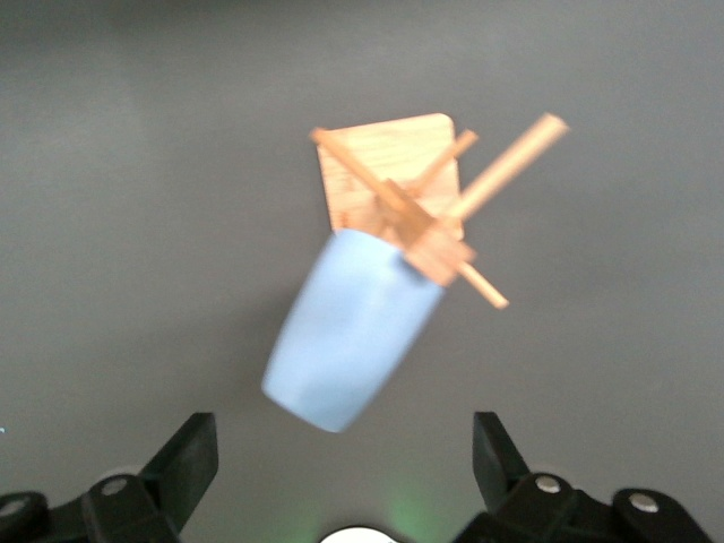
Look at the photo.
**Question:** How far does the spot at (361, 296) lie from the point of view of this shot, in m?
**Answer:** 0.247 m

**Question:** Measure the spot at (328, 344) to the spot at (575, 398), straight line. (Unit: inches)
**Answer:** 20.8 in

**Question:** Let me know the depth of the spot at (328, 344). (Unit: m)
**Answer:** 0.243 m

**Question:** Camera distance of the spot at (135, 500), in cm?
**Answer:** 10.0 cm

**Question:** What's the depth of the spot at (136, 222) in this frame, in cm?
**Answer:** 54.9 cm

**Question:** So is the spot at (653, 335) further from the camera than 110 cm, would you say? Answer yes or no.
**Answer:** no

